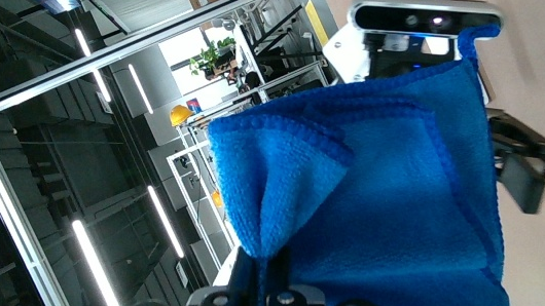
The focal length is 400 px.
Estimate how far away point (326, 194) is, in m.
0.15
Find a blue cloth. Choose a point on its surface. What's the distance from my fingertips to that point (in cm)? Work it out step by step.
Where the fingertips would meet: at (263, 267), depth ≈ 16.4 cm
Blue cloth: at (367, 177), depth ≈ 16.0 cm
Forward = object depth − fingertip depth = 16.0 − 16.4 = -0.4 cm
Right of the fingertips ≈ 4.2 cm
Down from the fingertips ≈ -3.8 cm
Straight-line distance = √(forward² + right² + down²) = √((-0.4)² + 4.2² + (-3.8)²) = 5.7 cm
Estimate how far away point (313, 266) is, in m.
0.15
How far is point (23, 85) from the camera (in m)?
1.12
